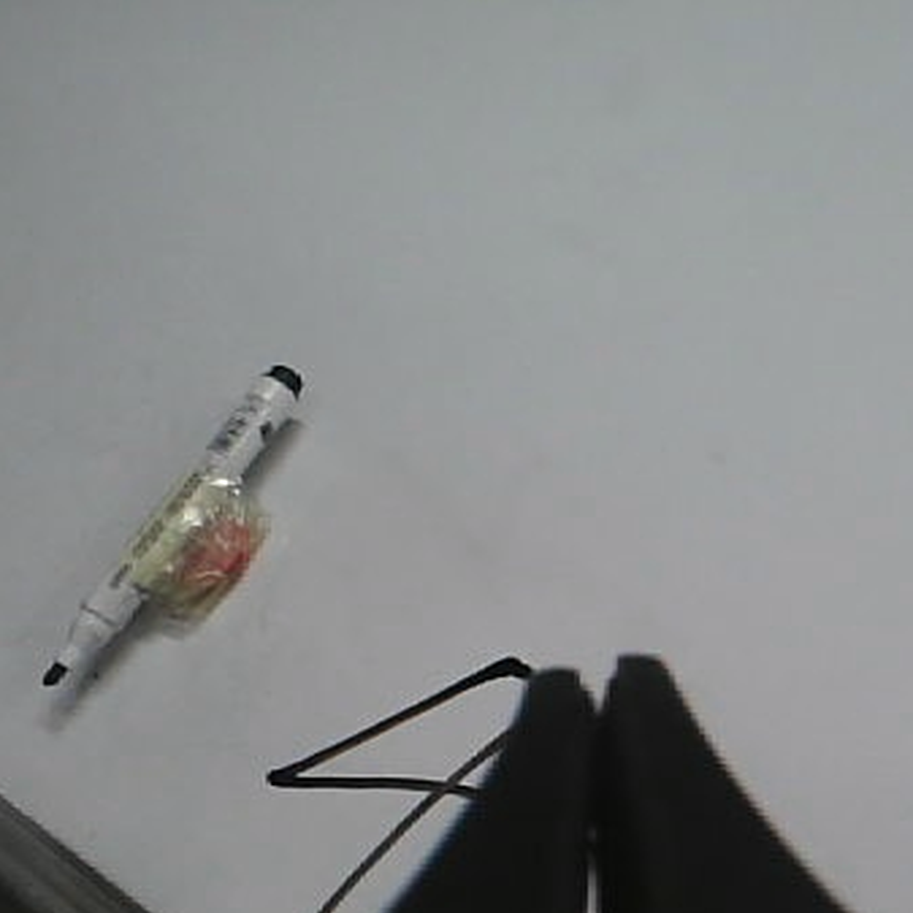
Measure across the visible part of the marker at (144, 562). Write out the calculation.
Physical size ≈ 13.0 cm
Edge pixels: (49, 684), (294, 373)
Size in the image = √((294 − 49)² + (684 − 373)²) = 396 px
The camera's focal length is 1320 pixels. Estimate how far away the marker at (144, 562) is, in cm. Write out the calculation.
Distance = focal length × physical size / size in the image = 1320 × 13.0 / 396 = 43.3 cm
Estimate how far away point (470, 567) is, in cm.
43.2
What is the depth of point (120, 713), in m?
0.432
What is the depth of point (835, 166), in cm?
50.1
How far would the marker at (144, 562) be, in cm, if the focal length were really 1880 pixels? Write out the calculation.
Distance = focal length × physical size / size in the image = 1880 × 13.0 / 396 = 61.7 cm
